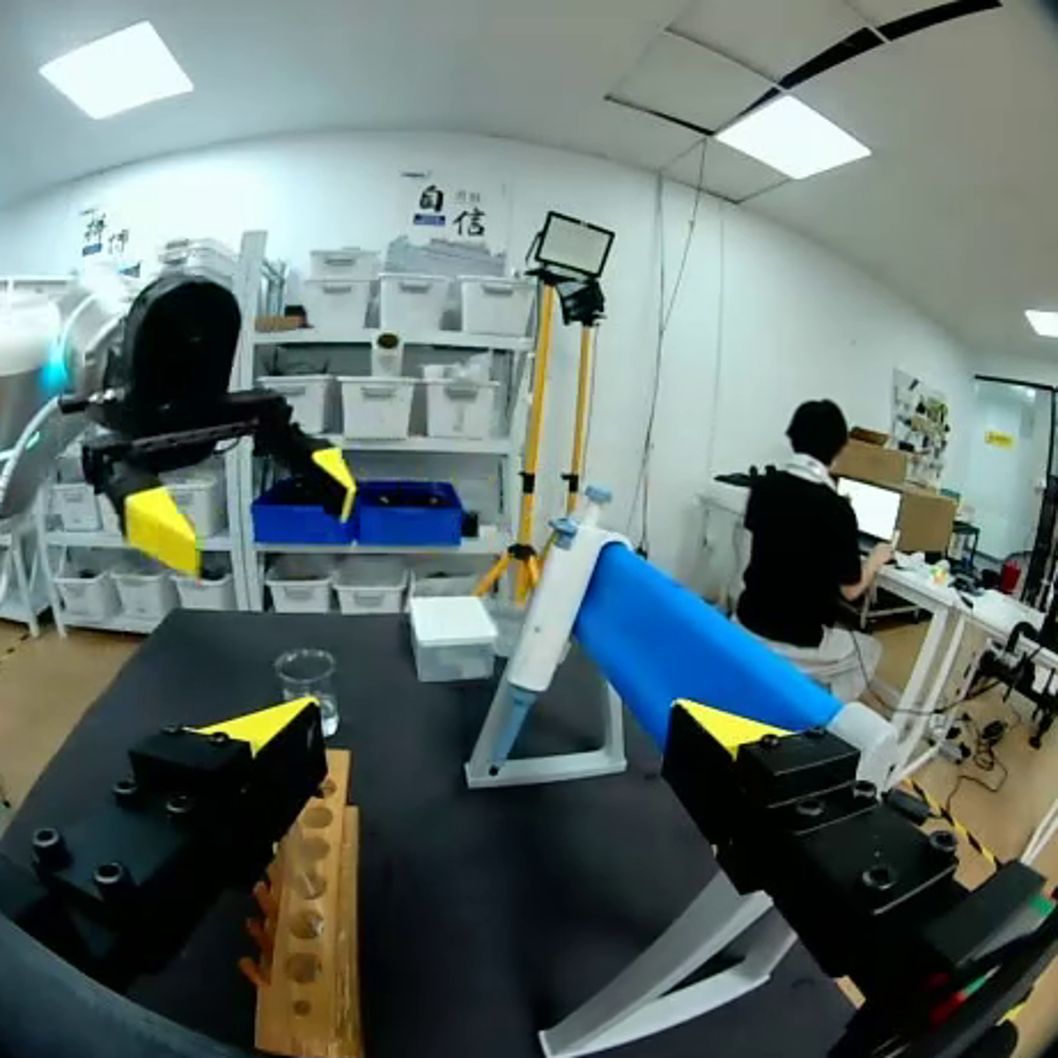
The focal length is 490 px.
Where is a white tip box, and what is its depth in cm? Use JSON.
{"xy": [448, 636], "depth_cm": 60.3}
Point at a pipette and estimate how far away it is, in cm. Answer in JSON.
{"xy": [549, 609], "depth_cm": 31.6}
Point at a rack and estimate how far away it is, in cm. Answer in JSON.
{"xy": [310, 930], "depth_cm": 18.7}
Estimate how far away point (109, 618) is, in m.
1.738
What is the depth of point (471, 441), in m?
1.876
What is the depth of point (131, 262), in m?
1.730
